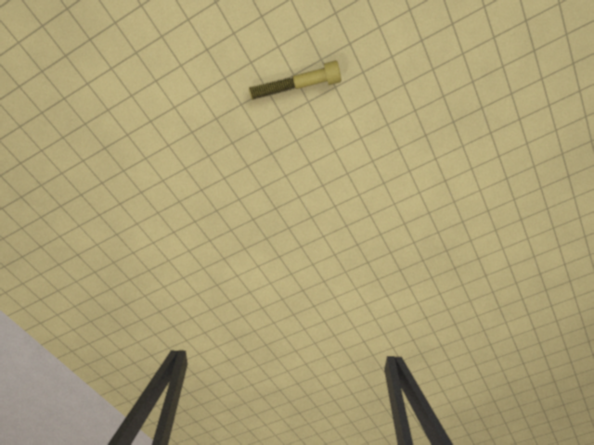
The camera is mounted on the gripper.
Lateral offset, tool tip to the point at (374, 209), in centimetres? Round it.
7 centimetres to the right
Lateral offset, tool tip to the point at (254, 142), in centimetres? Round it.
3 centimetres to the left
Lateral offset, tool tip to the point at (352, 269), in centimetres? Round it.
5 centimetres to the right
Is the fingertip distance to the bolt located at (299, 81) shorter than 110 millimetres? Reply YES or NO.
NO
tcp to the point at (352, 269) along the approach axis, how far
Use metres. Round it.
0.27 metres
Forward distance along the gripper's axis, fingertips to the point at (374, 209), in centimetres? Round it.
27 centimetres
